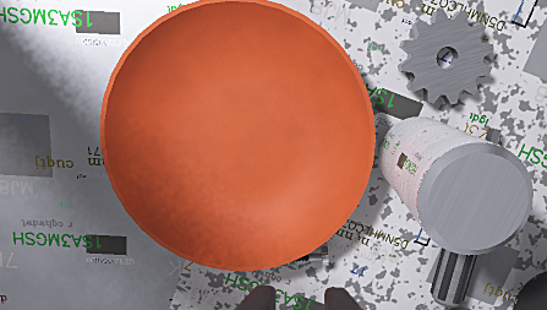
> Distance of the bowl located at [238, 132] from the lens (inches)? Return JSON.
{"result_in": 14.3}
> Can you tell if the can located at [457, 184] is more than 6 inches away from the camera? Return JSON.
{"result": true}
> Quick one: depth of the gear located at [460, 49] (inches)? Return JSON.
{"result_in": 13.2}
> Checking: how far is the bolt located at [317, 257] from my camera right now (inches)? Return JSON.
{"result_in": 14.5}
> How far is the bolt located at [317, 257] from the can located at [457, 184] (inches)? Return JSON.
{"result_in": 6.3}
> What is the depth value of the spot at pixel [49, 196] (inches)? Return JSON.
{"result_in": 15.1}
